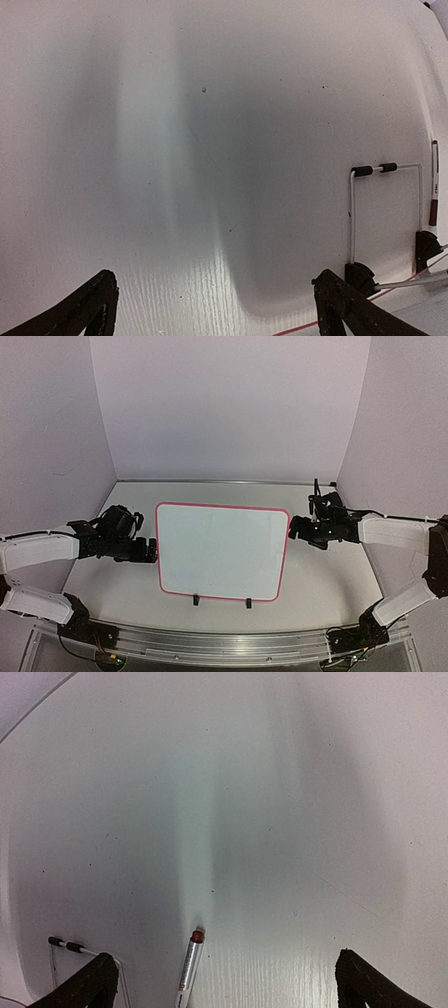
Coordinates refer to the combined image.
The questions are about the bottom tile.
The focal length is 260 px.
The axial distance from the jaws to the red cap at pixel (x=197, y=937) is 3 in.
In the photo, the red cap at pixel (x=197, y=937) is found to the left of the gripper.
